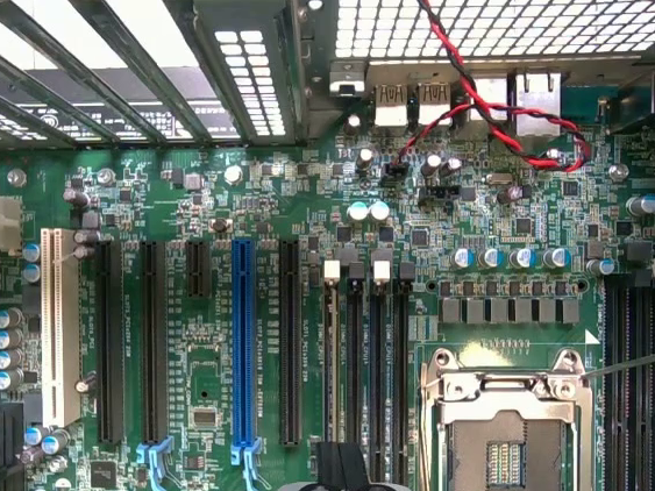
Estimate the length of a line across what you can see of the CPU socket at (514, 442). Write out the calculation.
Physical size ≈ 7.6 cm
Endpoints: (421, 442), (592, 443)
Size in the image = sqrt((592 - 421)^2 + (443 - 442)^2) = 171 px
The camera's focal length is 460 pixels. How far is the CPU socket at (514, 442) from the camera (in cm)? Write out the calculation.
Distance = focal length * physical size / size in the image = 460 * 7.6 / 171 = 20.4 cm
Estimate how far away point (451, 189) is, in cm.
19.8
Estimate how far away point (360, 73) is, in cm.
17.6
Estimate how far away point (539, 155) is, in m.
0.200
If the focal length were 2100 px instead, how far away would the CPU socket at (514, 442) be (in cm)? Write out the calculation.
Distance = focal length * physical size / size in the image = 2100 * 7.6 / 171 = 93.3 cm
